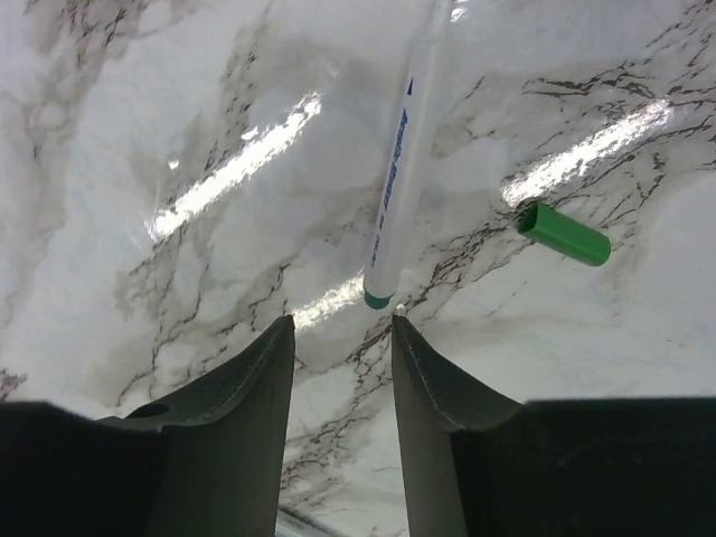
What does the small green plastic cap seen at column 543, row 224 measure across? Give it in mm. A rough figure will do. Tell me briefly.
Looks like 11 mm.
Whats the length of the small green plastic cap seen at column 543, row 224
Give it in mm. A rough figure will do. Tell me briefly.
That's around 32 mm.
How far back from the lens is the small green plastic cap seen at column 543, row 224? Give it in mm. A rough figure will do. Tell me briefly.
Estimated at 150 mm.
What is the distance between the camera and the green-tipped white marker pen? Give it in mm. A rough figure will do. Tell me briefly.
I'd say 146 mm.
